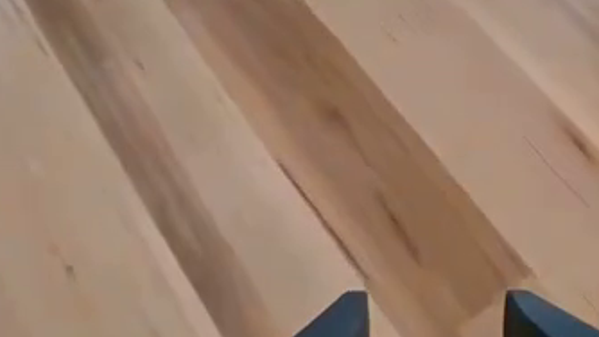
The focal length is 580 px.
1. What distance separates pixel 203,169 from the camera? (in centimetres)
20.5
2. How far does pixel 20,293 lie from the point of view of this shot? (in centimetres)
19.9
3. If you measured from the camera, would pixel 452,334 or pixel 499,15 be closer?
pixel 452,334
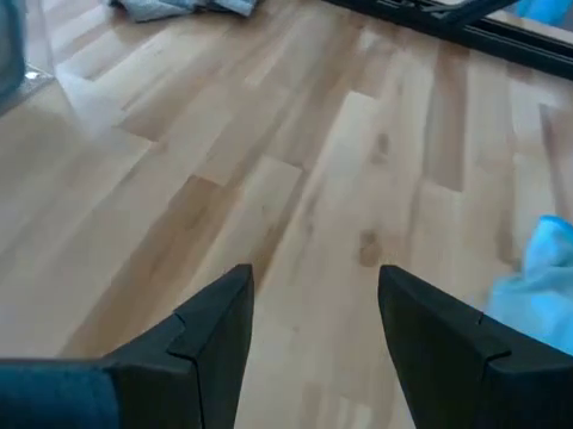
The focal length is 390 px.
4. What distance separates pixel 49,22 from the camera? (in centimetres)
41.0
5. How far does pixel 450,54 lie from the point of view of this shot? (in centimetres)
51.9
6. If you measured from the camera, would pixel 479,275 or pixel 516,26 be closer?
pixel 479,275
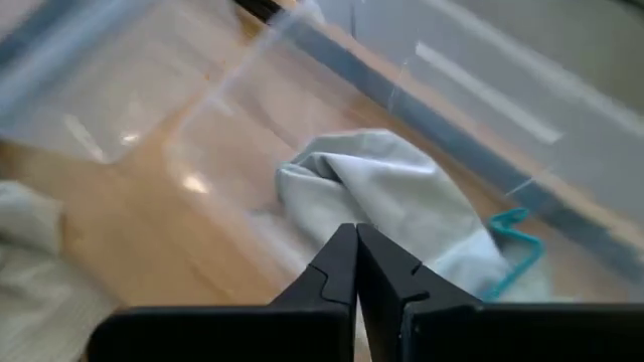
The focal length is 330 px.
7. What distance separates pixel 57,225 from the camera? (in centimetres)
34.2
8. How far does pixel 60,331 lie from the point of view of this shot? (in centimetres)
30.6
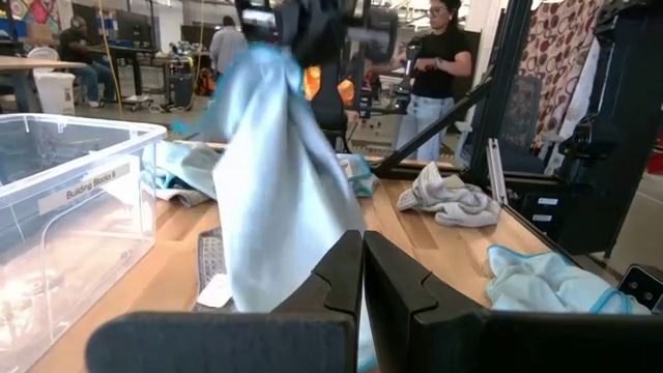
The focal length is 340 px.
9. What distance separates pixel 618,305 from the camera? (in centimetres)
32.9
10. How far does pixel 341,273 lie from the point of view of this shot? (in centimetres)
7.4
